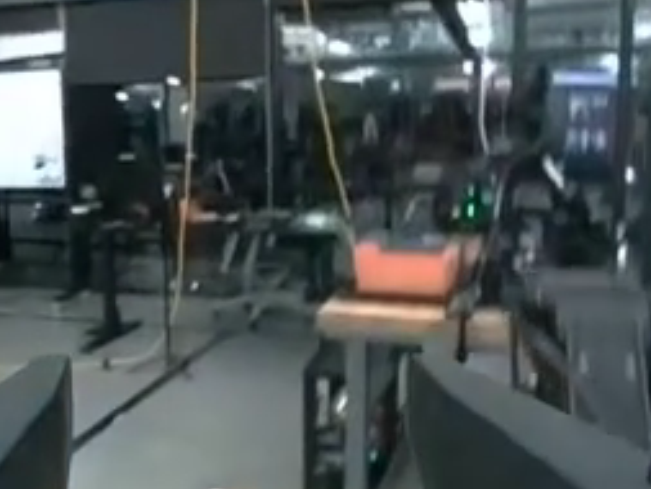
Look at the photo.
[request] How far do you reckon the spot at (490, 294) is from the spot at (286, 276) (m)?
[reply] 3.31 m.
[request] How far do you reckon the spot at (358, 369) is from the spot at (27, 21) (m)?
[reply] 3.98 m.
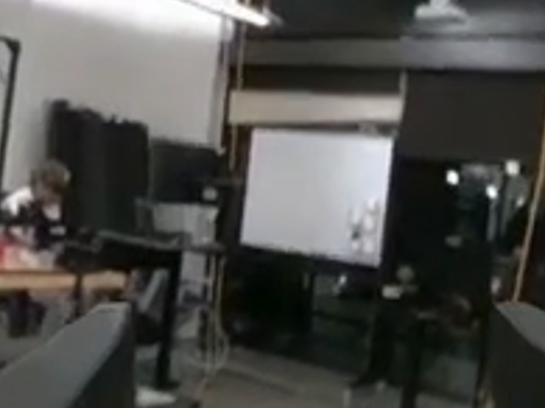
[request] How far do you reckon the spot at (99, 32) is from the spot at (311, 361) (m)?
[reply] 2.66 m.
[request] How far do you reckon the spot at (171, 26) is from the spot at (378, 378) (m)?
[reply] 2.74 m.
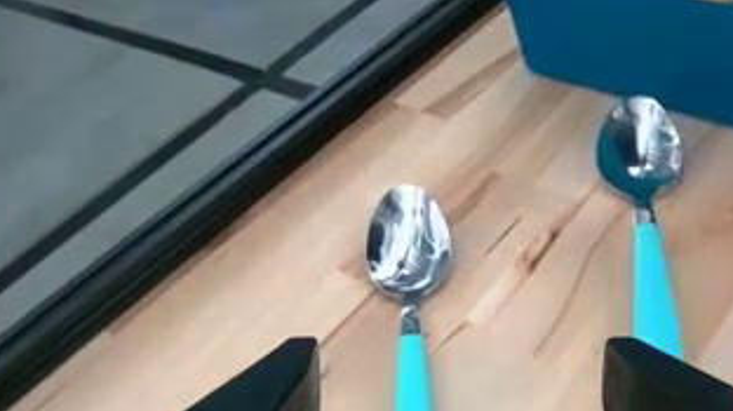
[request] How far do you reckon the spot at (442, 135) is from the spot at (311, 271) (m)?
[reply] 0.11 m.
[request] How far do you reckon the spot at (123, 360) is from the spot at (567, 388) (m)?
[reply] 0.19 m.
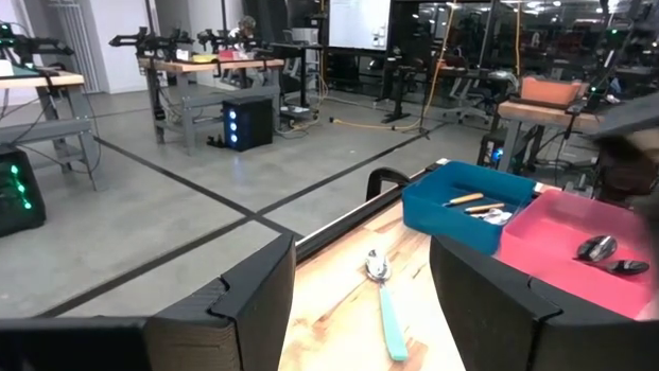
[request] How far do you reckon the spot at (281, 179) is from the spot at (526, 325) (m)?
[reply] 2.85 m.
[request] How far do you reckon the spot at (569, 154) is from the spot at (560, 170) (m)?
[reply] 0.48 m.
